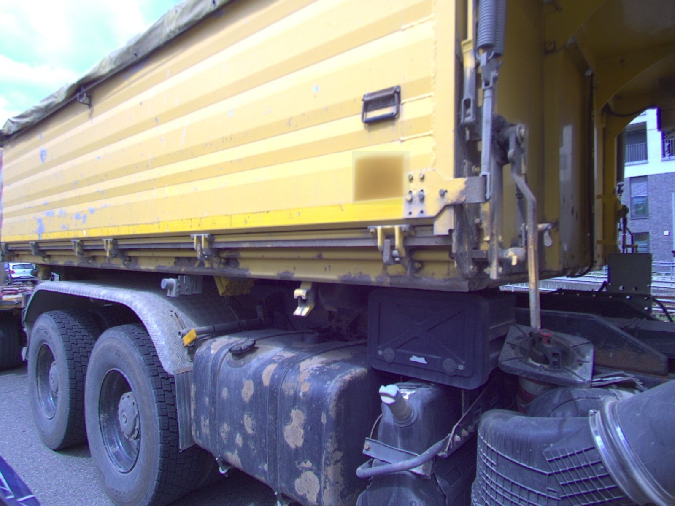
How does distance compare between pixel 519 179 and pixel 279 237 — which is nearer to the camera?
pixel 519 179

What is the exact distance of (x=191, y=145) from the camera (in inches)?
61.6

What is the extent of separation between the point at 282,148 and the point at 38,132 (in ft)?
8.36

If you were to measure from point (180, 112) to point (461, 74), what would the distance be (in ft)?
3.36

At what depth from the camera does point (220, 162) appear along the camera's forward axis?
1902mm

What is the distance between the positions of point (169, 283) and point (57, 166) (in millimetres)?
1129

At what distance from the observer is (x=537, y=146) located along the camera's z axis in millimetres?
1264

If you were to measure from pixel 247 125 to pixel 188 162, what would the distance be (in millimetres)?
283

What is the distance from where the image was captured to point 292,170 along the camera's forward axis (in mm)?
1810

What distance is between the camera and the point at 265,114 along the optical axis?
5.08 feet

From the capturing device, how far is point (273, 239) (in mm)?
1535

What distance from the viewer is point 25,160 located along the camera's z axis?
3.32 metres

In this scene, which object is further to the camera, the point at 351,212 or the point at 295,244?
the point at 351,212

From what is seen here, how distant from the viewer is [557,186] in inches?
48.5

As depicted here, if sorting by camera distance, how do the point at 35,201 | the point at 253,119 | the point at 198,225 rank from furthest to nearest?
the point at 35,201, the point at 198,225, the point at 253,119

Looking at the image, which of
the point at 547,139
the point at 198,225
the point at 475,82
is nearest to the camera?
the point at 475,82

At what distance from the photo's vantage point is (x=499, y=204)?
1086mm

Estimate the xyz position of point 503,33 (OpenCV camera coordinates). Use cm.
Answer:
(40, -51, 102)

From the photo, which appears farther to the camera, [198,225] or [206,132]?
[198,225]

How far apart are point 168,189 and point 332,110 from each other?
74 cm

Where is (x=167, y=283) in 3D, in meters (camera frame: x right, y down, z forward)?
(-1.11, 0.19, 2.72)

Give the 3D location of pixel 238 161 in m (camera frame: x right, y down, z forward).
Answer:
(-0.45, -0.40, 1.88)

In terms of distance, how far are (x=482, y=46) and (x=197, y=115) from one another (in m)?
1.02
